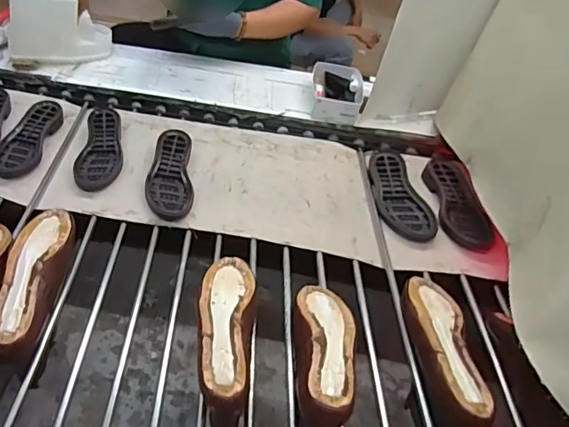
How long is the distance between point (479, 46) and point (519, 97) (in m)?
0.229

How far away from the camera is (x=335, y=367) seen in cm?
66.1

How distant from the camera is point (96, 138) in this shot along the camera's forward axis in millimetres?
980

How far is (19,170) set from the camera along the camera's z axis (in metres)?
0.884

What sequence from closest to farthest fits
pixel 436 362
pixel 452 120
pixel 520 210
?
pixel 436 362, pixel 520 210, pixel 452 120

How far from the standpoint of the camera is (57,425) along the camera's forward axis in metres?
0.581

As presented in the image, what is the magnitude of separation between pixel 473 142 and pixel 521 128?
5.02 inches

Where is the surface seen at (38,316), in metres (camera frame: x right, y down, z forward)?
(-0.341, 0.143, 0.646)

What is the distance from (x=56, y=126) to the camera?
0.988 meters

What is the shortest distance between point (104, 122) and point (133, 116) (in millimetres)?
78

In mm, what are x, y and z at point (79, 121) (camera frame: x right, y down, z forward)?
(-469, -211, 1059)

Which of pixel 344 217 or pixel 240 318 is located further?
pixel 344 217

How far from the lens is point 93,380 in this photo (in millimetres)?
795

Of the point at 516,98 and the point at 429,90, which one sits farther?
the point at 429,90

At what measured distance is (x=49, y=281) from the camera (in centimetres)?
66.3

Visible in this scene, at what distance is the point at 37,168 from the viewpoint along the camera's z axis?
0.907 m

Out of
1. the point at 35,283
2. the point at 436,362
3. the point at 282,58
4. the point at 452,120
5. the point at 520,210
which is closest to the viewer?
the point at 35,283

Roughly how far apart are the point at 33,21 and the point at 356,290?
3.129ft

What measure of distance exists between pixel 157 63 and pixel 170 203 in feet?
1.805

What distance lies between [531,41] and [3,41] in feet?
3.902

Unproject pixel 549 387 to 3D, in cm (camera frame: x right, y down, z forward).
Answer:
(31.1, 20.7, 70.3)

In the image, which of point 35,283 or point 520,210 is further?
point 520,210

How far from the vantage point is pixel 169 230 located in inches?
33.70
